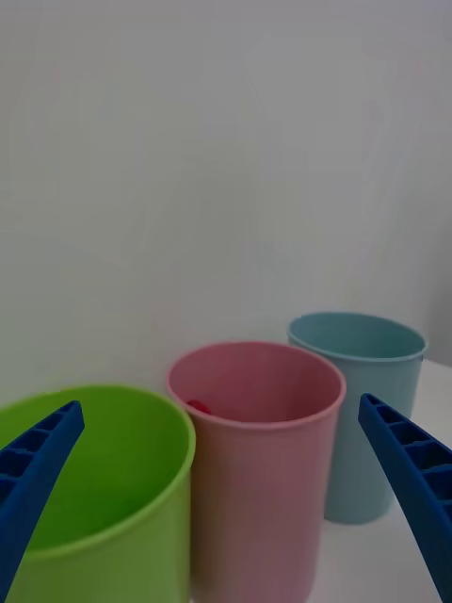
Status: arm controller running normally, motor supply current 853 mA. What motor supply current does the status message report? 853 mA
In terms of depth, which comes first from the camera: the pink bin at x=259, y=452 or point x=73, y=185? the pink bin at x=259, y=452
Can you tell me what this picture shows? Three open-topped containers in green, pink and light blue stand in a row on a white surface by a pale wall, with blue gripper fingers at the sides of the view.
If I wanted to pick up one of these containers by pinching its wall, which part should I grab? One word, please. Rim
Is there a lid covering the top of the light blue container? No, its top is open.
